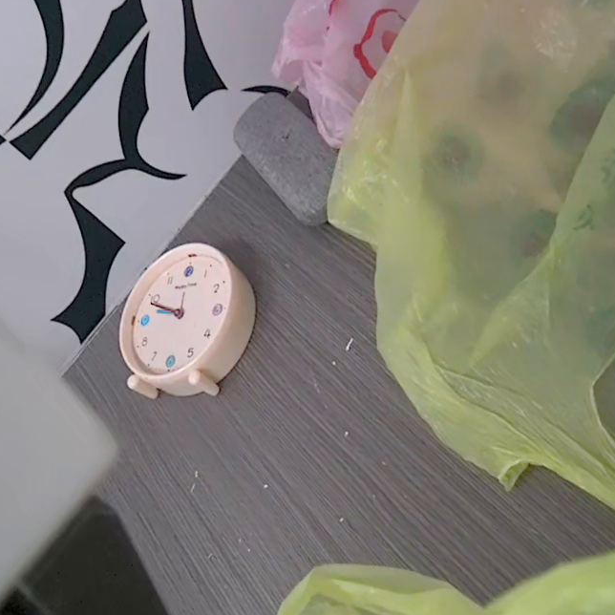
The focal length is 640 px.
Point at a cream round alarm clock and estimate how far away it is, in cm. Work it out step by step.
Position in the image: (189, 313)
Edges: (182, 245), (191, 393)
Size in the image = sqrt((191 - 182)^2 + (393 - 245)^2) = 148 px
Real size ≈ 13.1 cm
Depth = focal length * real size / size in the image = 640 * 13.1 / 148 = 56.6 cm
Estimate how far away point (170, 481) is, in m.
0.537
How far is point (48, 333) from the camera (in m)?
0.704
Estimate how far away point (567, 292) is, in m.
0.392
